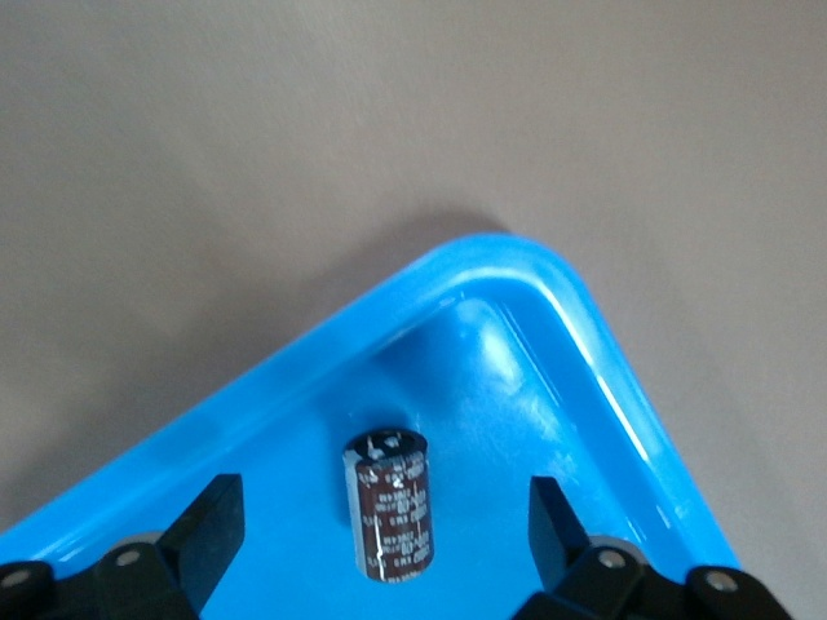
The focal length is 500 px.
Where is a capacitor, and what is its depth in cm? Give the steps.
Location: (388, 506)
Opposite edges: (383, 429), (394, 583)
Apparent size = √((394 − 383)² + (583 − 429)²) = 154 px
Real size ≈ 5.4 cm
Distance from the camera = focal length × real size ÷ apparent size = 500 × 5.4 ÷ 154 = 17.5 cm
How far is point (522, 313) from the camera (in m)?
0.175
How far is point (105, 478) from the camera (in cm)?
15.5
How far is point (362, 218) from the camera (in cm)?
17.9
